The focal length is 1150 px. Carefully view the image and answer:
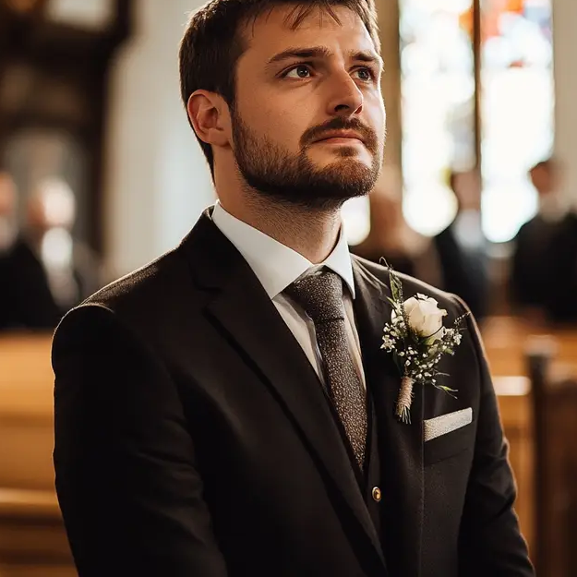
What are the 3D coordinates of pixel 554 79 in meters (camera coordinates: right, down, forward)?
(2.39, -1.88, 10.29)

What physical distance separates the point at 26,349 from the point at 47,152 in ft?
14.4

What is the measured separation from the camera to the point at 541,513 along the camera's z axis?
10.7ft

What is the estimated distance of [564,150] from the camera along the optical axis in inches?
401

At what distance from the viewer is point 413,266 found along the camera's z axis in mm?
4165

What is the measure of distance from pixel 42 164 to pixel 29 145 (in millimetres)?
198

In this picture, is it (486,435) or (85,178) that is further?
(85,178)

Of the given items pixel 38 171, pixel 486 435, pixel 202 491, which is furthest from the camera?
pixel 38 171

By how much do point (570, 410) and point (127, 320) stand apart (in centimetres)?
222

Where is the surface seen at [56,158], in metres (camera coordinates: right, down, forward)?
(-1.91, -1.07, 9.46)

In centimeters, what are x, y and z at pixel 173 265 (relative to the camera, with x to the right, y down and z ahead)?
(-16, -3, 156)

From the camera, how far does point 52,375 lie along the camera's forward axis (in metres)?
4.52

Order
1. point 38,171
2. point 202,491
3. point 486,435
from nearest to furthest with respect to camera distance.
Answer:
1. point 202,491
2. point 486,435
3. point 38,171

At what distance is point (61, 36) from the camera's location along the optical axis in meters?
9.27

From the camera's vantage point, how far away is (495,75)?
10.9m

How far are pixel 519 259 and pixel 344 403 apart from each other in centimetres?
721

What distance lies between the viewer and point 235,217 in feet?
5.25

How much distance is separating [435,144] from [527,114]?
0.93 meters

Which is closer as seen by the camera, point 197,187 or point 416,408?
point 416,408

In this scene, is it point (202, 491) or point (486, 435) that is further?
point (486, 435)

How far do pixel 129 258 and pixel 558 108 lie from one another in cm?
404

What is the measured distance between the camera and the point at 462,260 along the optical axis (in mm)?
6607

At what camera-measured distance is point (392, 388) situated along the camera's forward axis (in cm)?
159
